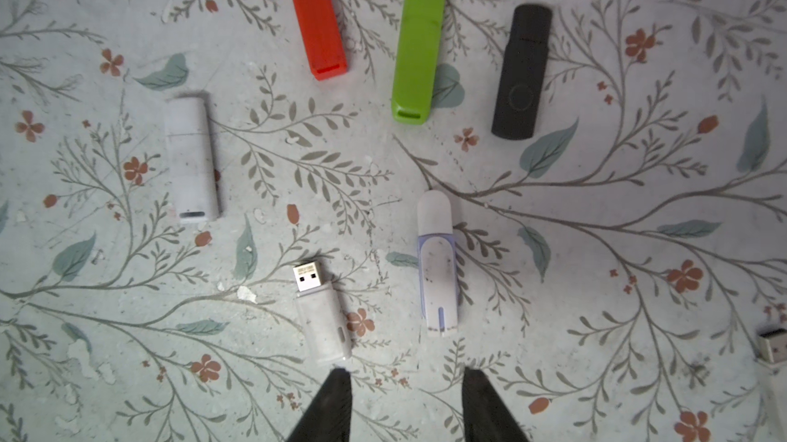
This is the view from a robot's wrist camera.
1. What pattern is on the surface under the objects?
It has a pattern of winding branches, leaves and small reddish flowers.
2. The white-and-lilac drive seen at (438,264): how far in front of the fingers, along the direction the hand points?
5.9 centimetres
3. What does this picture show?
Several USB drives in different colours are spread out on a patterned surface, with the dark tips of a gripper at the bottom edge.
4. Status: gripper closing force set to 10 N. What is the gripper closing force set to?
The gripper closing force is set to 10 N.
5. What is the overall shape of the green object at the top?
A long, narrow bar
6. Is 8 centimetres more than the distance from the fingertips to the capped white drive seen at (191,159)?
no
